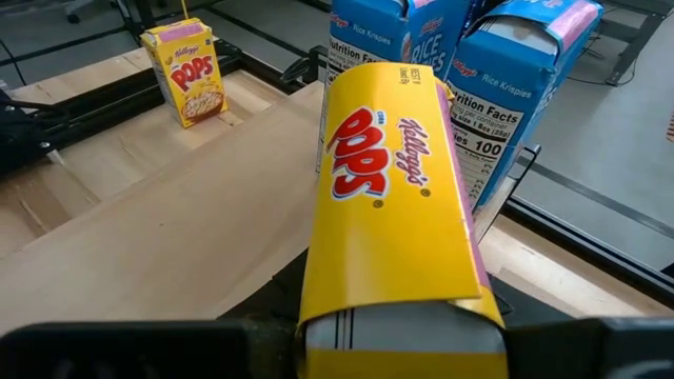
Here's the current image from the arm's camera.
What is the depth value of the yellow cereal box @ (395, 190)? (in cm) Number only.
6.5
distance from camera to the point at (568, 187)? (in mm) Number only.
1761
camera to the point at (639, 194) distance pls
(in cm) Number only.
177.2
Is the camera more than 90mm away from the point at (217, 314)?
yep
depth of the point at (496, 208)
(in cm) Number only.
23.2
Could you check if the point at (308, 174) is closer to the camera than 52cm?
yep
